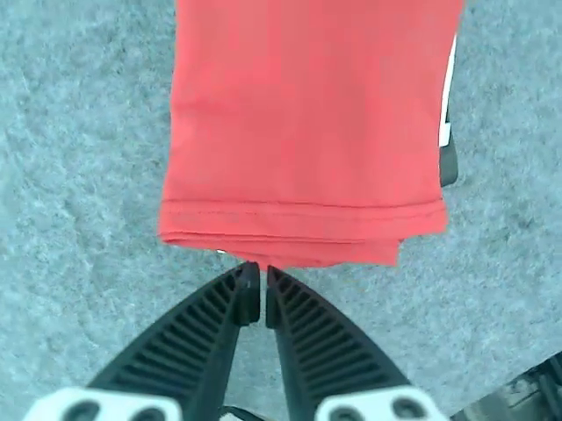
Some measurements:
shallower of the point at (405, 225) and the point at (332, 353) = the point at (332, 353)
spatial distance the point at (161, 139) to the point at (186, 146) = 7.5 cm
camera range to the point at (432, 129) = 22.3 cm
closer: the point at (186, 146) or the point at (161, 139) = the point at (186, 146)
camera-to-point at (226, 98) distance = 21.2 cm
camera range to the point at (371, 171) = 21.6 cm
